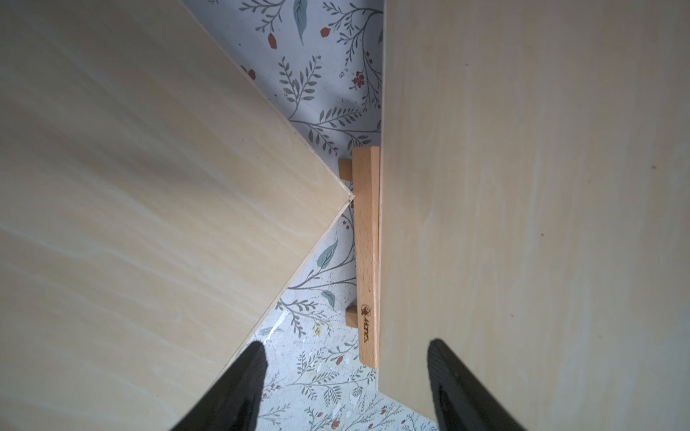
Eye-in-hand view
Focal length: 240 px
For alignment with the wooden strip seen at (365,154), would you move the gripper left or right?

right

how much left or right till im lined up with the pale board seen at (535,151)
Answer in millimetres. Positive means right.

106

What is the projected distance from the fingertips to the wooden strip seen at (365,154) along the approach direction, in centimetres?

12.4

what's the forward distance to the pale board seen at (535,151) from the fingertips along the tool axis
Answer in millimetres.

72

